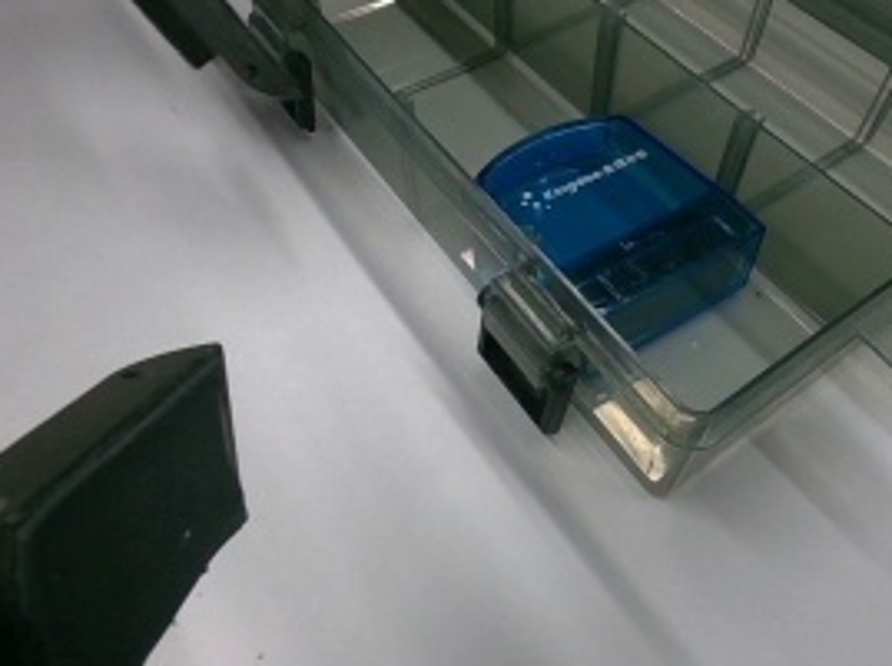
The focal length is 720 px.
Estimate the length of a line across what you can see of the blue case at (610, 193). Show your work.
True size ~ 6.2 cm
Edge pixels: (550, 129), (713, 303)
Apparent size = sqrt((713 - 550)**2 + (303 - 129)**2) = 238 px
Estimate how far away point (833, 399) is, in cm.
16.9
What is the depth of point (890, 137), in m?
0.212
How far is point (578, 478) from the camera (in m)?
0.157
